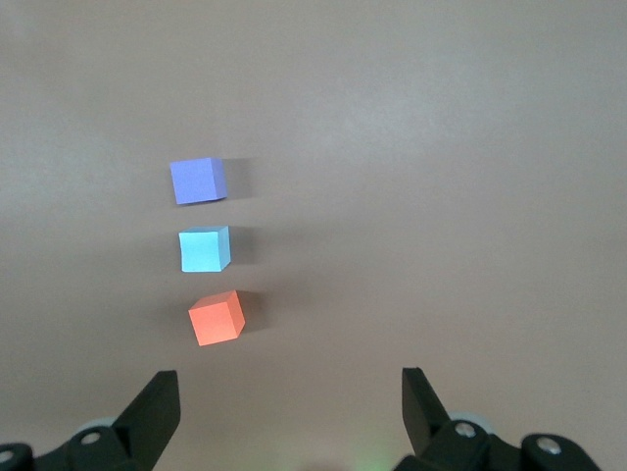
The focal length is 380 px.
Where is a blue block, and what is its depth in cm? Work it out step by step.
Location: (199, 179)
Endpoints: (173, 184), (225, 177)
Span in pixels = √((225 - 173)² + (184 - 177)²) = 52 px
True span ≈ 7.6 cm
Distance = focal length · true span / span in pixels = 380 · 7.6 / 52 = 55.5 cm
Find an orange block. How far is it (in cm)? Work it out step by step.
Location: (217, 314)
Endpoints: (193, 324), (242, 312)
Span in pixels = √((242 - 193)² + (324 - 312)²) = 50 px
True span ≈ 7.9 cm
Distance = focal length · true span / span in pixels = 380 · 7.9 / 50 = 60.0 cm
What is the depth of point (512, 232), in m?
0.60
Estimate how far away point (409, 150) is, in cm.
58.2
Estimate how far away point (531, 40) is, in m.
0.55
